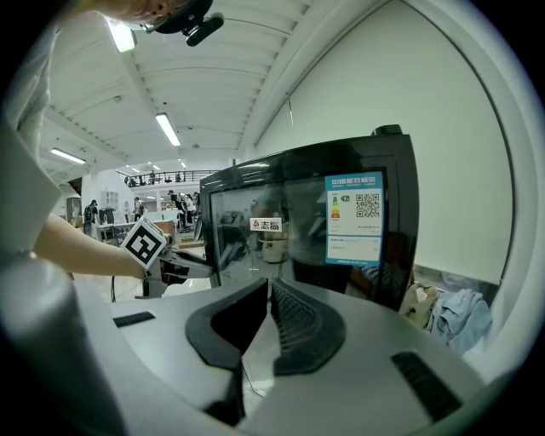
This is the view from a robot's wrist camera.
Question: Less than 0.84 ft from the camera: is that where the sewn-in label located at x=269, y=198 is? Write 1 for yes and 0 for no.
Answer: The camera can't see the sewn-in label from here.

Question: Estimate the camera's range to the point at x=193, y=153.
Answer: Approx. 10.6 ft.

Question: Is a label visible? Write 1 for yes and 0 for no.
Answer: 1

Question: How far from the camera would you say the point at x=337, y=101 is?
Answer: Approx. 2.7 ft.

